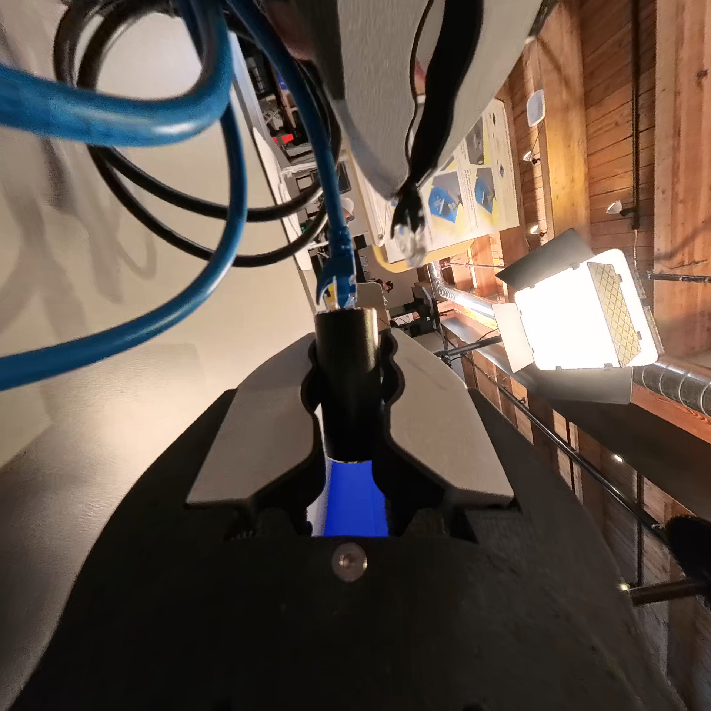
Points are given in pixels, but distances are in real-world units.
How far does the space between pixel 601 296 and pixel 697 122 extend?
254.2 centimetres

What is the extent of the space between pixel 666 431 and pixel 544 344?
8.087ft

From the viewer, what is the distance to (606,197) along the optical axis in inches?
113.89

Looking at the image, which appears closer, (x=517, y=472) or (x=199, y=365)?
(x=517, y=472)

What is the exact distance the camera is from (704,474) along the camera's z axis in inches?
73.29

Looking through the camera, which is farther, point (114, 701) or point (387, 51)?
point (387, 51)

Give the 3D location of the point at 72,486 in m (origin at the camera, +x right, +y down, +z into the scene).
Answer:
(-0.085, 0.039, 0.090)

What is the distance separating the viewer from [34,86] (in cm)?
3.9

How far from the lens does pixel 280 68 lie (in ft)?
0.302

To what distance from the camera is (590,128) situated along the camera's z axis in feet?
9.332

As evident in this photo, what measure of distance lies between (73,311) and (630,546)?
5794mm

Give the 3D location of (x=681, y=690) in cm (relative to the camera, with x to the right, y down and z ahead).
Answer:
(386.3, 396.8, 353.8)

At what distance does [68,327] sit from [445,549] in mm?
131

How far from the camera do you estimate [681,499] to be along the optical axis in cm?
174.4

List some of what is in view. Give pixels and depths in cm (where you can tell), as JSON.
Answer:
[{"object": "table", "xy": [115, 403], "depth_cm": 11.1}, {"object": "blue cable", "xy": [96, 115]}]

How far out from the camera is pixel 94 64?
0.364ft

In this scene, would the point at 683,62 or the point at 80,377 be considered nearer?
the point at 80,377

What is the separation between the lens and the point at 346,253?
0.104 m
